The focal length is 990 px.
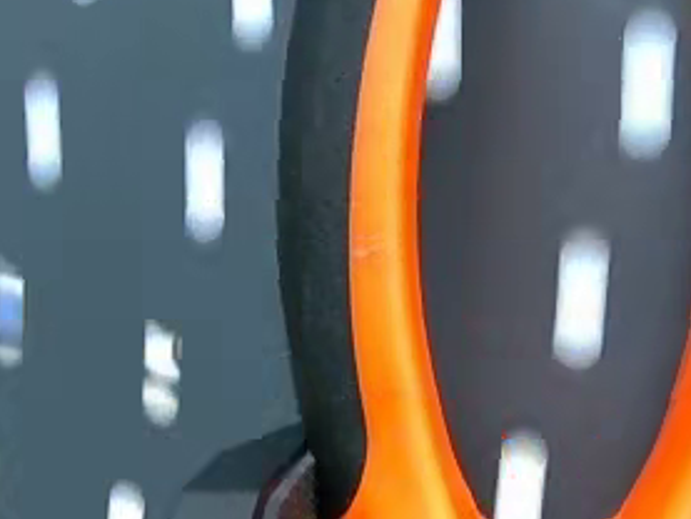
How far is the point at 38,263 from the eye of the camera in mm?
125

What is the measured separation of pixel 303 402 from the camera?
8.9 cm

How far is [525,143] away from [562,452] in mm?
34

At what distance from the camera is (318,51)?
8.7 cm

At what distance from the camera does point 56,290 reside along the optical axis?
12.4cm

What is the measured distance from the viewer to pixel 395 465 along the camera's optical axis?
8.5cm

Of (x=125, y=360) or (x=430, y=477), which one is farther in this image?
(x=125, y=360)

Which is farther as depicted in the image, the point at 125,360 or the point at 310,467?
the point at 125,360

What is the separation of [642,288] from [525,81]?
25 mm

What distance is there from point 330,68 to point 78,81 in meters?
0.047

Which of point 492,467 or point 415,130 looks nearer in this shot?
point 415,130

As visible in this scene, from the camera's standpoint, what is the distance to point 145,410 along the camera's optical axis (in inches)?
4.74

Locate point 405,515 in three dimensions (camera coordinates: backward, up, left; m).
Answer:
(-0.085, -0.022, -0.005)

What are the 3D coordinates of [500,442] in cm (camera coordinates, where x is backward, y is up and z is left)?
(-10.7, -2.0, -1.7)

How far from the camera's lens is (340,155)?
8.6 cm

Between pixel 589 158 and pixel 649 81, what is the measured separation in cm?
1.0

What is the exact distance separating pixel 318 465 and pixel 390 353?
1.3 cm

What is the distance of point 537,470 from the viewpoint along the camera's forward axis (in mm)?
106

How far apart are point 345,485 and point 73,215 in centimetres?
5.5

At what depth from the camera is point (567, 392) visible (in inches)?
4.16

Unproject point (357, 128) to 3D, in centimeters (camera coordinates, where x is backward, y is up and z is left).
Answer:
(-8.6, 1.1, -0.1)
